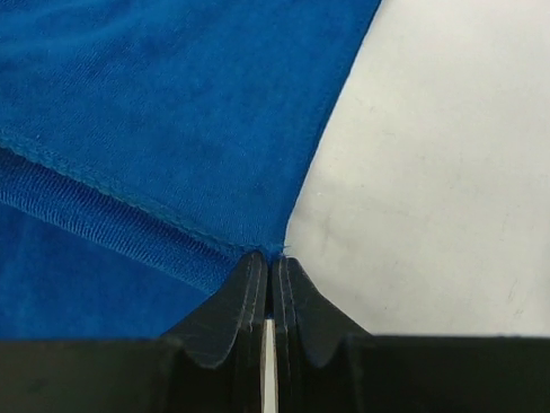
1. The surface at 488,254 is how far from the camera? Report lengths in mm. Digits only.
280
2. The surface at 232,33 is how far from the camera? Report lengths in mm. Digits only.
267
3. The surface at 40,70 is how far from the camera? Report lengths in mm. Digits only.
243
